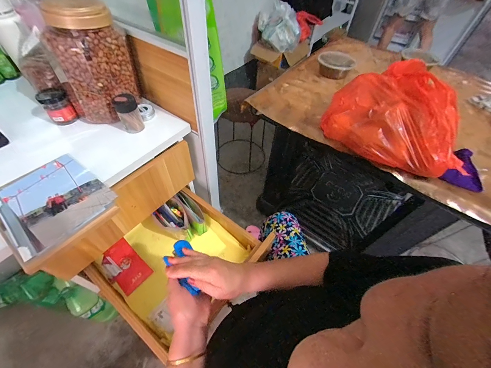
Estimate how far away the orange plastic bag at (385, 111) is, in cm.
57.5
